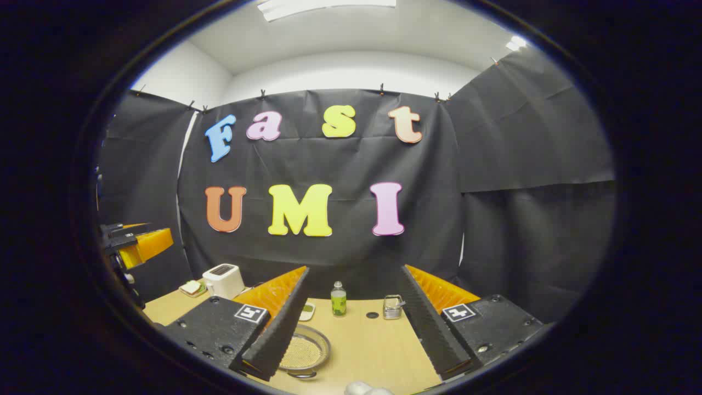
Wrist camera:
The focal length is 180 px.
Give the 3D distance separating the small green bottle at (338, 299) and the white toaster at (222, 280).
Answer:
54.0 centimeters
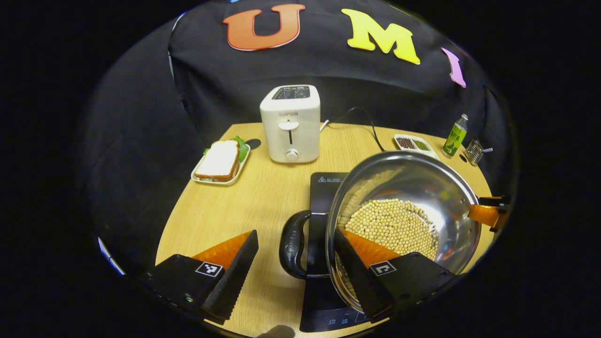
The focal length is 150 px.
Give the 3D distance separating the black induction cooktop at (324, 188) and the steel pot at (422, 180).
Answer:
17.7 centimeters
